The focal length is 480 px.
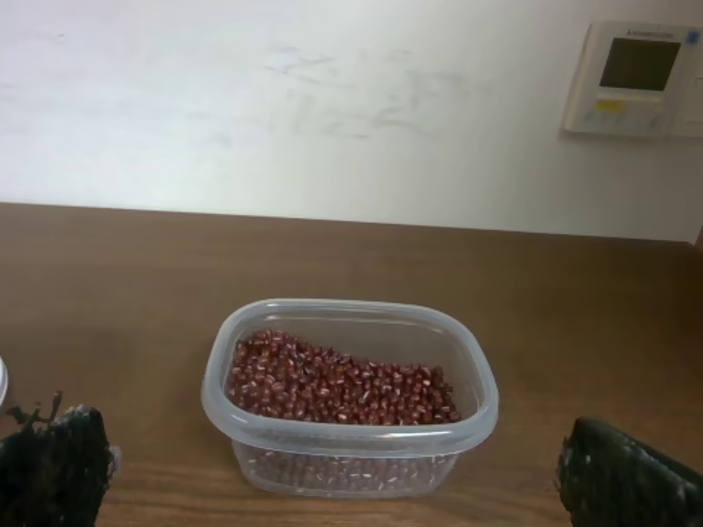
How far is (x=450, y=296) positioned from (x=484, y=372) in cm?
22.4

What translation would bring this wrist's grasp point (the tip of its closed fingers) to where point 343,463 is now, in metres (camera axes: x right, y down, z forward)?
(-0.002, 0.072, 0.158)

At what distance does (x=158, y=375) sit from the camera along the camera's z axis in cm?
35.2

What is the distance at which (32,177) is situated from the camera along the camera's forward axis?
0.593m

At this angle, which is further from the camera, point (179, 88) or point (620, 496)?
point (179, 88)

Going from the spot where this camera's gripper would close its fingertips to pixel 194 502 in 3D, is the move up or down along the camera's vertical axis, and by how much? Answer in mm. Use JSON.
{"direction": "down", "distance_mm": 102}

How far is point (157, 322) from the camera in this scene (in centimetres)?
41.0

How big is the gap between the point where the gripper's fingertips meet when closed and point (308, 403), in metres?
0.178

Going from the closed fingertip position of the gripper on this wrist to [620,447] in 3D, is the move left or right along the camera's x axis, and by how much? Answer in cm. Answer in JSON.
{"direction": "right", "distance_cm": 4.7}

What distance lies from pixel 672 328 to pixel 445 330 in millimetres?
308

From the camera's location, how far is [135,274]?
1.561ft

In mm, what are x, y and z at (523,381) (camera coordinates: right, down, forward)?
(139, 95, 386)

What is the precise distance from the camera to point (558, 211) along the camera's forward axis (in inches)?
25.74

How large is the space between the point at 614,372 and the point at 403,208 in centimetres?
32.5

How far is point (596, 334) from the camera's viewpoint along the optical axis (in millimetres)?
460

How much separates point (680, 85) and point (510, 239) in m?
0.269

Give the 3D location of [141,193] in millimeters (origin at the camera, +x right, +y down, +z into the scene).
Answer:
(-273, -91, 611)

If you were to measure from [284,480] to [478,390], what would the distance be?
0.398 feet

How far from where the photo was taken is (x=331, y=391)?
0.281m

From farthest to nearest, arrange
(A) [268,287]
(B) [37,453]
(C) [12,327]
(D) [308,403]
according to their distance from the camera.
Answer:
(A) [268,287] > (C) [12,327] > (D) [308,403] > (B) [37,453]

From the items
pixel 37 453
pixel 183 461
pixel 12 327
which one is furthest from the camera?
pixel 12 327

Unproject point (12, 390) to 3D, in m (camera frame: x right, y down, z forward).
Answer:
(-0.237, 0.089, 0.325)

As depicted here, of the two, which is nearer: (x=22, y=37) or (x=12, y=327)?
(x=12, y=327)

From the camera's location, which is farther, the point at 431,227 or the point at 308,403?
the point at 431,227

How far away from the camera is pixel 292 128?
1.910ft

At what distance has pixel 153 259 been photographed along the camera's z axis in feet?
1.661

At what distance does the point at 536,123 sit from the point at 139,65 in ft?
1.578
